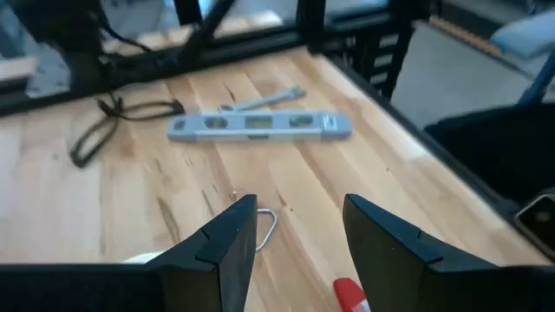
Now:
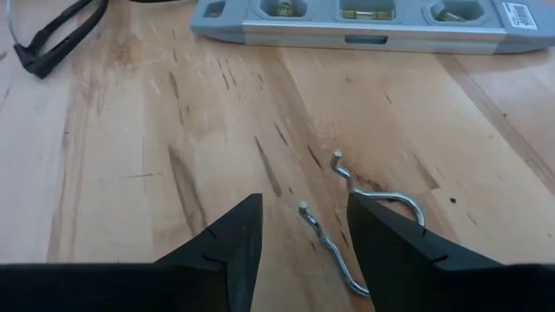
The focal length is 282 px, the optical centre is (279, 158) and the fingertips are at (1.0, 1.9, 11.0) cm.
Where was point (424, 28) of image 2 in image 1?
[284, 130]
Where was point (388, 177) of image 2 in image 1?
[263, 202]
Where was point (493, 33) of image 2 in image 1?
[316, 131]
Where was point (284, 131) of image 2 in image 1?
[216, 186]
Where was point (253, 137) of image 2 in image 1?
[201, 190]
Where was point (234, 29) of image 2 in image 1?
[190, 135]
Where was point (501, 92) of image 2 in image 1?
[322, 159]
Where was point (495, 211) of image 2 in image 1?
[309, 213]
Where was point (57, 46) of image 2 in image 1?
[90, 149]
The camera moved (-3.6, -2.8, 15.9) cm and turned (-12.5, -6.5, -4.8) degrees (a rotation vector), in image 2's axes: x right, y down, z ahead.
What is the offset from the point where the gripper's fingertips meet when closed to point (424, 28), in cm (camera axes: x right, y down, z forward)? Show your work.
Match in image 1: (284, 130)
Lens distortion: small
Corrected for the turn = (284, 130) rotated by (12.5, 6.5, 4.8) degrees = (322, 67)
Disparity in x = 322 - 424 = -102 px
Pixels from centre = 322 - 279 = 43 px
Depth = (focal length × move right - pixels from centre × move ahead) / disparity = (282 × (-3.6) - 43 × 15.9) / (-102) = (-1015.2 - 683.7) / (-102) = -1698.9 / (-102) = 16.7 cm
Right of the camera ≈ 8.7 cm
Down from the camera ≈ -7.8 cm
From the fingertips = (right, down, depth) - fingertips = (8.7, -7.8, 16.7) - (1.0, 1.9, 11.0) = (7.7, -9.7, 5.7) cm
Between the fingers? no
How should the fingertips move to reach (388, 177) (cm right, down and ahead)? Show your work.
Match in image 1: (263, 202)
Lens distortion: small
Corrected for the turn = (263, 202) rotated by (12.5, 6.5, 4.8) degrees = (294, 140)
Disparity in x = 294 - 388 = -94 px
Pixels from centre = 294 - 279 = 15 px
Depth = (focal length × move right - pixels from centre × move ahead) / disparity = (282 × (-3.6) - 15 × 15.9) / (-94) = (-1015.2 - 238.5) / (-94) = -1253.7 / (-94) = 13.3 cm
Right of the camera = (x - centre x) × depth / focal length = (388 - 279) × 13.3 / 282 = 5.1 cm
Down from the camera = (y - centre y) × depth / focal length = (177 - 158) × 13.3 / 282 = 0.9 cm
From the fingertips = (right, down, depth) - fingertips = (5.1, 0.9, 13.3) - (1.0, 1.9, 11.0) = (4.1, -1.0, 2.3) cm
Between the fingers? no
